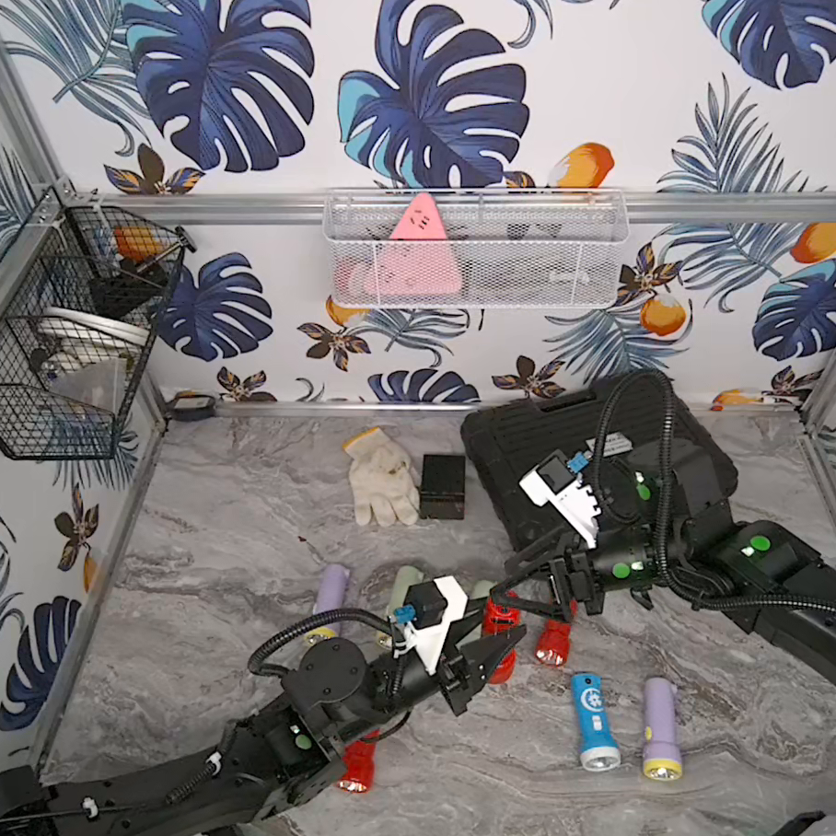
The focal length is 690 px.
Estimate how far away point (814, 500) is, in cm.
112.6
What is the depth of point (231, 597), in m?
1.007
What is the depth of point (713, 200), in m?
0.965
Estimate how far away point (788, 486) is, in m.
1.135
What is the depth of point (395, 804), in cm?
82.8
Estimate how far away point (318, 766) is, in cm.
60.6
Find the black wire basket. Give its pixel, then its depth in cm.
(47, 357), 86.2 cm
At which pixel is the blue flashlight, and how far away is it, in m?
(597, 736), 0.851 m
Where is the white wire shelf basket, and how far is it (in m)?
(412, 248), 0.936 m
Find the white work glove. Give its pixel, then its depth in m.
(385, 483), 1.124 m
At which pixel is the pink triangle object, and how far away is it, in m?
(418, 253), 0.938 m
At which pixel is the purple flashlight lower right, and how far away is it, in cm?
(660, 759), 82.5 cm
